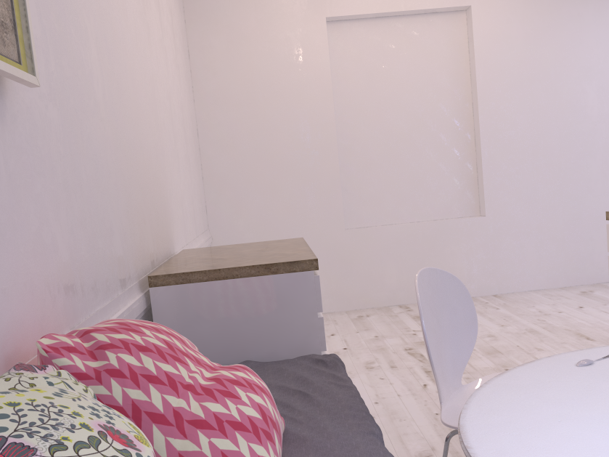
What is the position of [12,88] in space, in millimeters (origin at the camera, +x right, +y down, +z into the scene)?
(-638, -306, 1424)

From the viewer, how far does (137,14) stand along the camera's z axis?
10.2 ft

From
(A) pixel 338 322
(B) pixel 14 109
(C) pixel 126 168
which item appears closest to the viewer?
(B) pixel 14 109

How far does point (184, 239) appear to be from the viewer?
3921mm

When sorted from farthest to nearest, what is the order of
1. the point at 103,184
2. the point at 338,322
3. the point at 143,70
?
the point at 338,322
the point at 143,70
the point at 103,184

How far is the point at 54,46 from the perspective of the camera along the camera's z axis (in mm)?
1758

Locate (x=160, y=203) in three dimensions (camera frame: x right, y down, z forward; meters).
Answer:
(-0.71, -0.12, 3.17)

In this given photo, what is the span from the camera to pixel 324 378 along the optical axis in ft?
7.07

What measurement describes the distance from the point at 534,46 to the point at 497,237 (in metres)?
1.65

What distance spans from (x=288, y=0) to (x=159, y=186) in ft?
9.16

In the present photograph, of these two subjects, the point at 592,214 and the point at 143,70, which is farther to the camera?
the point at 592,214

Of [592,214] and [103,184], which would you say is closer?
[103,184]

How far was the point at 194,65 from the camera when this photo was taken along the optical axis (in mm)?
5352

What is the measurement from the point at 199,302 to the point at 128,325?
1111 mm

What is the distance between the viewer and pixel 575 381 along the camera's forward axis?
4.77 feet

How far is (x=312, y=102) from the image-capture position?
543cm

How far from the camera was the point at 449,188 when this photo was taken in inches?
224

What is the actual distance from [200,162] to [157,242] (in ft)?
8.21

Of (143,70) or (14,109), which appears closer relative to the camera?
(14,109)

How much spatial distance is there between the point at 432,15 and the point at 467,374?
11.0 feet

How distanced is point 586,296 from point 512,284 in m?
0.62

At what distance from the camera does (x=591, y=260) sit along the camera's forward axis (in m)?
5.66

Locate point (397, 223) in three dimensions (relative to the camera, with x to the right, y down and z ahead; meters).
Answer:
(0.82, -0.04, 5.67)
